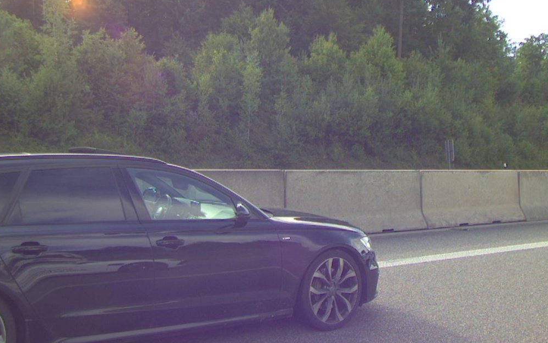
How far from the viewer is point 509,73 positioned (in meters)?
65.8

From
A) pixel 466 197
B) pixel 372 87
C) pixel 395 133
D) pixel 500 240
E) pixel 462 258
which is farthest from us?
pixel 395 133

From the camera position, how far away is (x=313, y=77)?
43828mm

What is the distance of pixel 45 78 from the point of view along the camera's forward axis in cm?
2738

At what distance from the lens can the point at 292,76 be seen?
1639 inches

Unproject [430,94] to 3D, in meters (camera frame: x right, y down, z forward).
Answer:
(12.34, -5.96, 44.23)

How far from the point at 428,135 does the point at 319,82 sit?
9680mm

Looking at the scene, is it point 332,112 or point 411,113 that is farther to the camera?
point 411,113

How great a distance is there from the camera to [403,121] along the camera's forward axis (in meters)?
42.8

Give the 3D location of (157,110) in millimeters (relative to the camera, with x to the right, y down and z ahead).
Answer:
(-6873, -3448, 31375)

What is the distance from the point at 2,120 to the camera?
1057 inches

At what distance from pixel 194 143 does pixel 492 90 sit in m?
43.7

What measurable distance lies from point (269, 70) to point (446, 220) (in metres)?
31.2

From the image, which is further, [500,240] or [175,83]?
[175,83]

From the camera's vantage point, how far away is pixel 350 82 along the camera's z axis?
44.3 meters

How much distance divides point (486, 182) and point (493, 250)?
460 centimetres

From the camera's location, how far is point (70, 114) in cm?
2932

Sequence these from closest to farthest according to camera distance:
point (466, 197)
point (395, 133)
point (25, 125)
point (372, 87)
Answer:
1. point (466, 197)
2. point (25, 125)
3. point (372, 87)
4. point (395, 133)

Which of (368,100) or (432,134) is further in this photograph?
(432,134)

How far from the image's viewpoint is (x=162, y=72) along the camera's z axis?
111 feet

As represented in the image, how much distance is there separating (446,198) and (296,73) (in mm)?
30978

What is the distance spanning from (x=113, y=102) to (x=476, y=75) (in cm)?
4386

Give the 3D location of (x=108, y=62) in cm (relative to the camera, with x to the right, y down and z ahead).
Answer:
(-972, -614, 3079)
